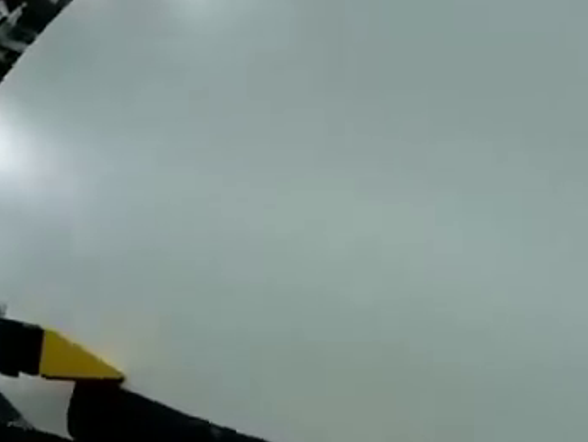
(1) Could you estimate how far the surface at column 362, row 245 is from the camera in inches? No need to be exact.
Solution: approx. 6 inches
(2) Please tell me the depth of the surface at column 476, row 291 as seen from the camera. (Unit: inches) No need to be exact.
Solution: approx. 5 inches
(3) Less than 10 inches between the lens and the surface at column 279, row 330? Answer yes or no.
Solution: yes
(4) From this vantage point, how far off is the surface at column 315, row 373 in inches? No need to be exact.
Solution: approx. 5 inches
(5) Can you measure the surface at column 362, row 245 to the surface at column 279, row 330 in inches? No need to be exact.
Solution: approx. 2 inches
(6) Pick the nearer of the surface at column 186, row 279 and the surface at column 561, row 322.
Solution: the surface at column 561, row 322
